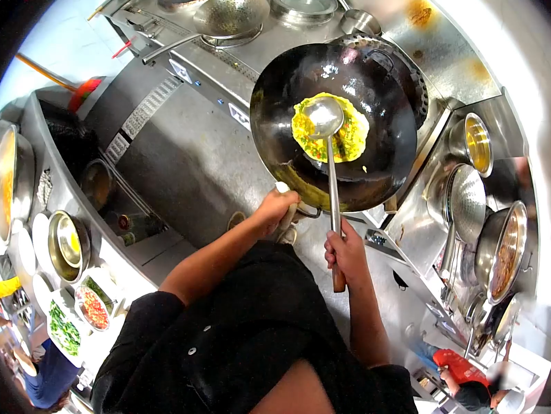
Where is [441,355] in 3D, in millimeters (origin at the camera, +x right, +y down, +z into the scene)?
(1551, 1394, 1157)

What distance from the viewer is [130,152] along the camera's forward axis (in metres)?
1.302

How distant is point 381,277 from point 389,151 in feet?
4.404

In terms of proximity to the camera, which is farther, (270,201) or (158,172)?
(158,172)

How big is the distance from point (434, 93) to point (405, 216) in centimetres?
73.7

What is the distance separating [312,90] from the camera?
581 millimetres

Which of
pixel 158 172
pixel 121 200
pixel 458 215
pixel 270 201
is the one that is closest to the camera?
pixel 270 201

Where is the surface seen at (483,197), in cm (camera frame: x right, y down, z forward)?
(85.2, -6.1, 55.8)

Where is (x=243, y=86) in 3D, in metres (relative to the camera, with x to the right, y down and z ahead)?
(-0.118, -0.419, 0.647)

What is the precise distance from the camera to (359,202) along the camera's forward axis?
552 mm

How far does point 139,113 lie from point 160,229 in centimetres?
95.9

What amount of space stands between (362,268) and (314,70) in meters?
0.548

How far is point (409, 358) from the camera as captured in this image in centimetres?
162.3

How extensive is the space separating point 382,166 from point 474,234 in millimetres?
520

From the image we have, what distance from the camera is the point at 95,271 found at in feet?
1.839

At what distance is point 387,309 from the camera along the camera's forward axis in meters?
1.630

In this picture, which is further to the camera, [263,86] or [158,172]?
[158,172]

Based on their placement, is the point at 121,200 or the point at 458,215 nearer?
the point at 458,215

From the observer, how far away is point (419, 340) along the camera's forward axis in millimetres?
1563

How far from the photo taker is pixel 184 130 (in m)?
1.381

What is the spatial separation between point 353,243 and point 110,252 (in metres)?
0.794

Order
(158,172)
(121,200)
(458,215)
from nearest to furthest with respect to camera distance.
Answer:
(458,215), (121,200), (158,172)

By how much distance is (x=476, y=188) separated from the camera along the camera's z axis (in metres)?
0.575
